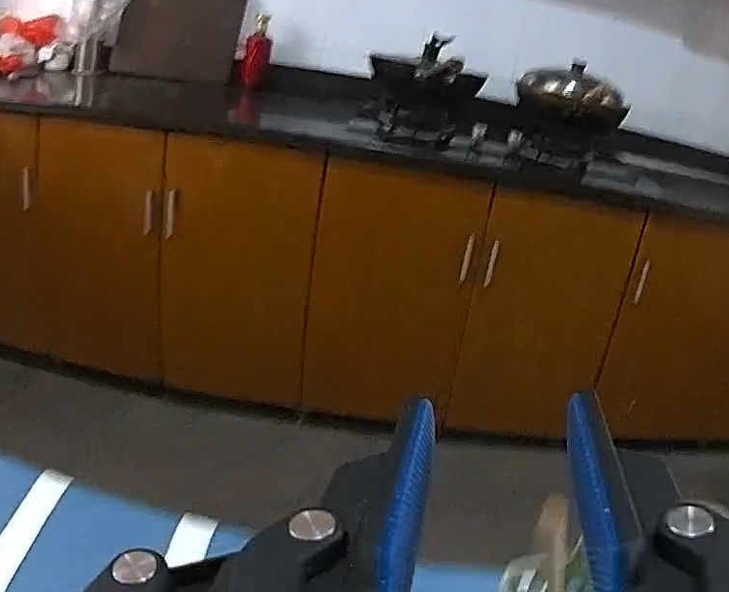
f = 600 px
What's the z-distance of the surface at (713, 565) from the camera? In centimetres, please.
6.3 cm
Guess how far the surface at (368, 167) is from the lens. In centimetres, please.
130.2 cm
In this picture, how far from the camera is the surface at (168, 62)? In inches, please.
67.5 in
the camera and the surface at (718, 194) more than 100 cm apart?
Yes
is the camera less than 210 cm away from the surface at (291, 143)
Yes
